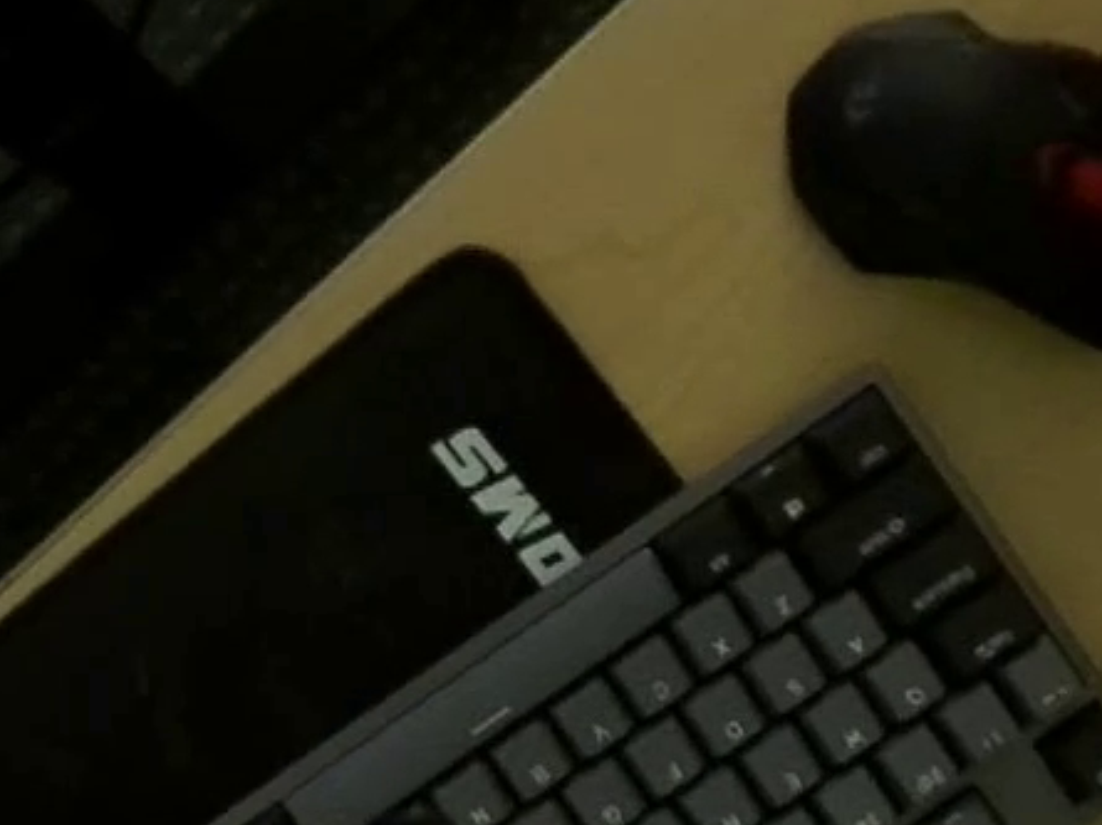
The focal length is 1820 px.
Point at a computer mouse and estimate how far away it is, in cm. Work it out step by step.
Location: (1004, 162)
Endpoints: (977, 283), (1055, 45)
Size in the image = sqrt((1055 - 977)^2 + (283 - 45)^2) = 250 px
True size ≈ 6.2 cm
Distance from the camera = focal length * true size / size in the image = 1820 * 6.2 / 250 = 45.1 cm
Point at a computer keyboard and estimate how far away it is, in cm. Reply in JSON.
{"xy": [761, 744], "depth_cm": 47.1}
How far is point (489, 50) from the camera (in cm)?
127.5
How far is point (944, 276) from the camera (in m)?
0.485
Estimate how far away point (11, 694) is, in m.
0.503
